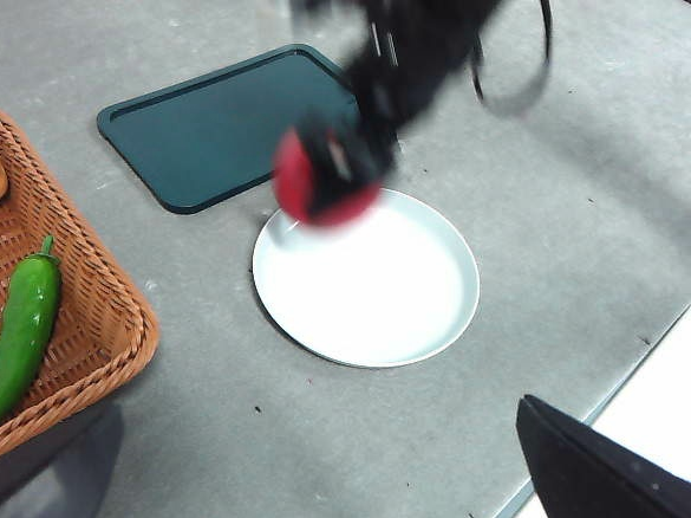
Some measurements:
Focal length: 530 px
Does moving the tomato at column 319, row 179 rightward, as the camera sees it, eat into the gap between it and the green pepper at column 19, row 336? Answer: No.
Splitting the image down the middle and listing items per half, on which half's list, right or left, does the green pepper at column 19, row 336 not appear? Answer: Right.
